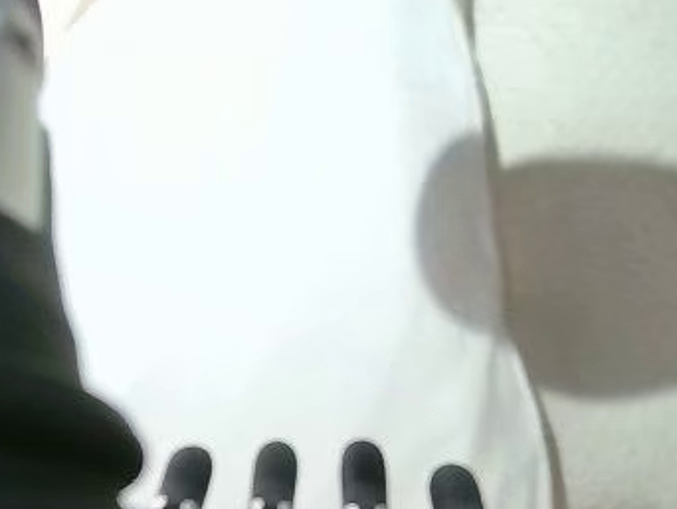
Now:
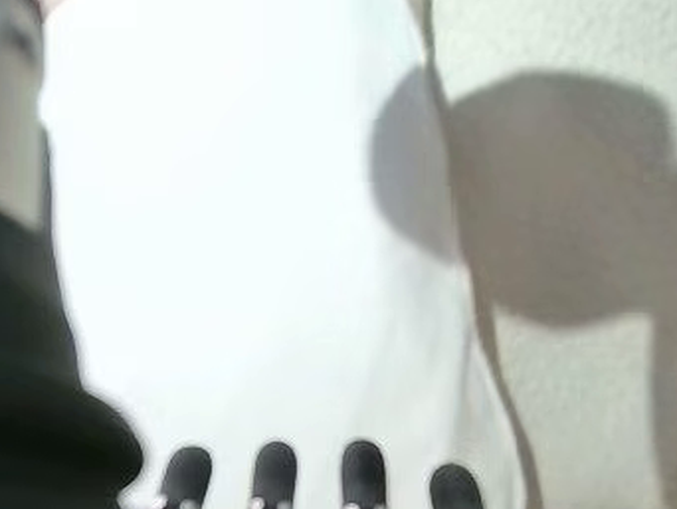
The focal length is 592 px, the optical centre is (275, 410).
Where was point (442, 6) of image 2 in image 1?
[484, 0]
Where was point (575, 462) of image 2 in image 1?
[601, 456]
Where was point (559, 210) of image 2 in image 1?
[594, 205]
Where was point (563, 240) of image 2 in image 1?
[597, 235]
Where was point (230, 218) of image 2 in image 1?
[266, 206]
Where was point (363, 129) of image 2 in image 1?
[401, 120]
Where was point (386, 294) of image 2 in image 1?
[419, 282]
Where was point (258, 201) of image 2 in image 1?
[294, 189]
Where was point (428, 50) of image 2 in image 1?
[469, 43]
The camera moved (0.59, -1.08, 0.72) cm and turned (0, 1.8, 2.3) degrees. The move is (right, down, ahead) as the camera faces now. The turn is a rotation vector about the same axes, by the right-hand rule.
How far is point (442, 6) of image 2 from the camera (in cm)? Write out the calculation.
Match in image 1: (484, 0)
Lens distortion: small
Without the rotation = (484, 0) rotated by (0, -1.8, -2.3) degrees = (447, -3)
Disparity in y = -3 - 6 = -9 px, too small to triangulate
Estimated depth ≈ 36.9 cm
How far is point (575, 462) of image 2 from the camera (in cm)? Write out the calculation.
Match in image 1: (601, 456)
Lens distortion: small
Without the rotation = (601, 456) rotated by (0, -1.8, -2.3) degrees = (579, 443)
Disparity in y = 443 - 462 = -19 px
Pixels from centre = 443 - 410 = 33 px
Depth = (focal length · move down - pixels from centre · move ahead) / disparity = (592 · (-1.08) - 33 · 0.72) / (-19) = (-639.36 - 23.76) / (-19) = -663.12 / (-19) = 34.9 cm
